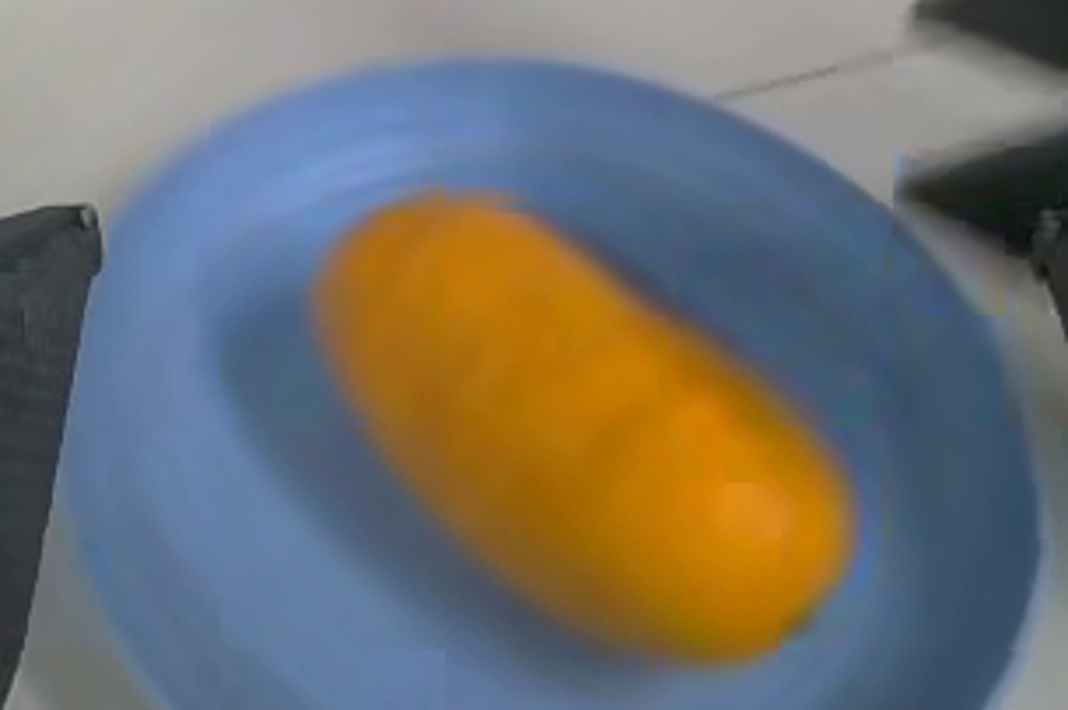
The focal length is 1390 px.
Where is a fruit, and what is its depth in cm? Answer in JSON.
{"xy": [611, 463], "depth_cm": 22.5}
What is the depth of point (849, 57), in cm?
39.3
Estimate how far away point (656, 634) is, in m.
0.224
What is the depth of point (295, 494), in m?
0.259
